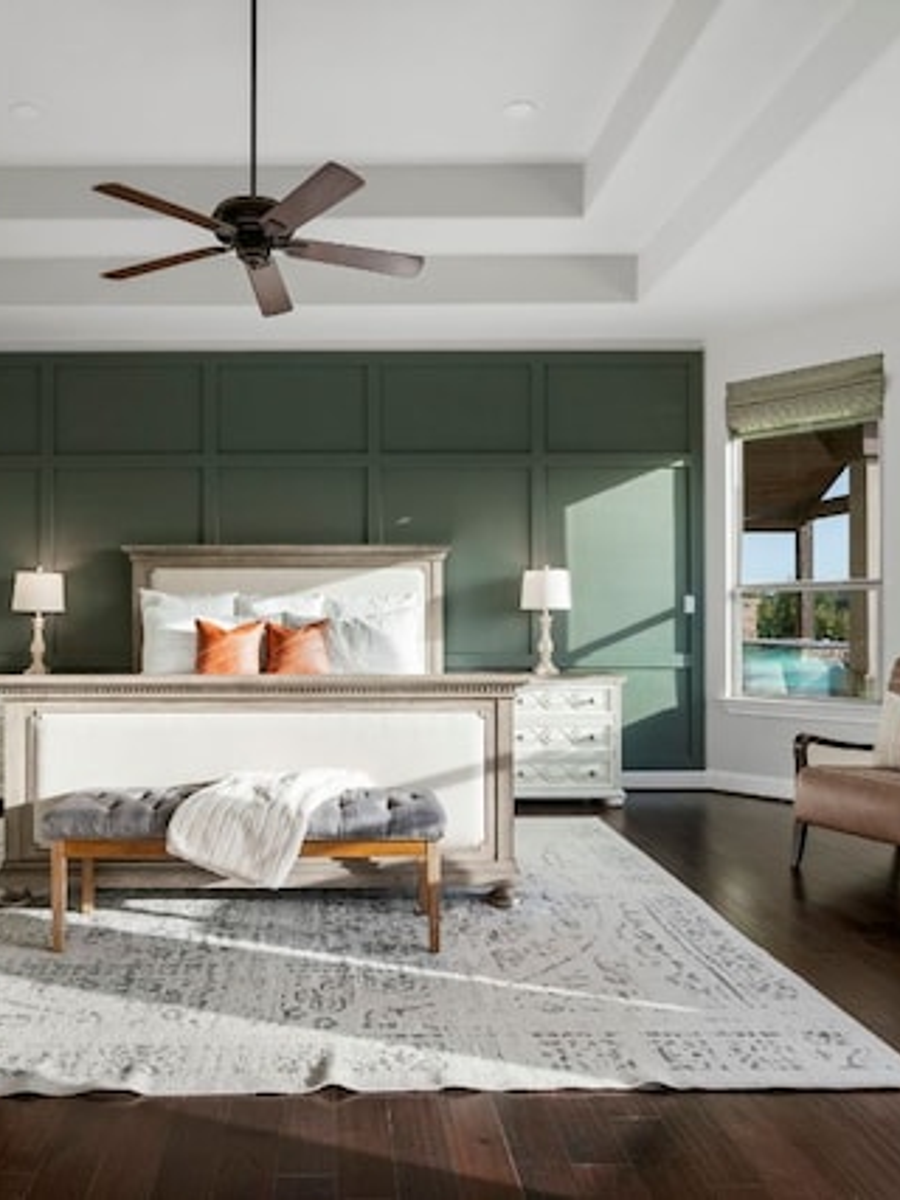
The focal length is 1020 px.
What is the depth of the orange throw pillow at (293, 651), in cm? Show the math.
Edges: (264, 647), (329, 647)
Physical size ≈ 33.8 cm
Size in the image = 329 - 264 = 65 px
Distance from the camera = focal length · physical size / size in the image = 1020 · 33.8 / 65 = 530.4 cm
